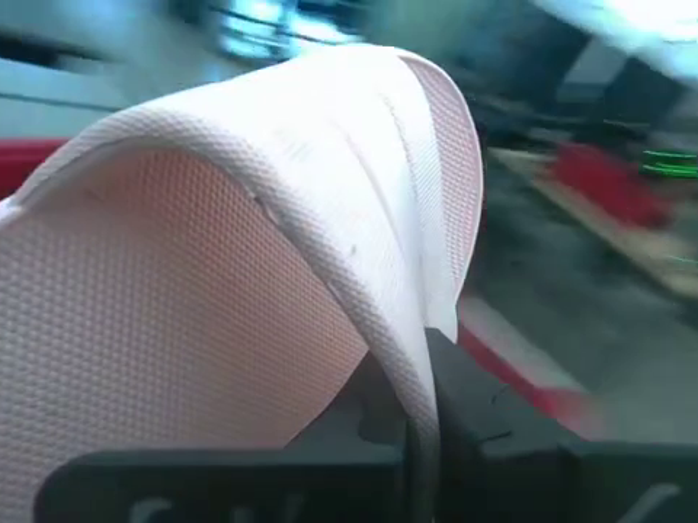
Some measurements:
Q1. Can you tell me which is farther away, point (39, 153) or point (370, 413)?
A1. point (39, 153)

Q2. Can you tell me which is farther away, point (333, 417) or point (429, 350)?
A2. point (429, 350)

Q3. Can you tell me which is farther away, point (12, 163) or point (358, 382)?
A3. point (12, 163)

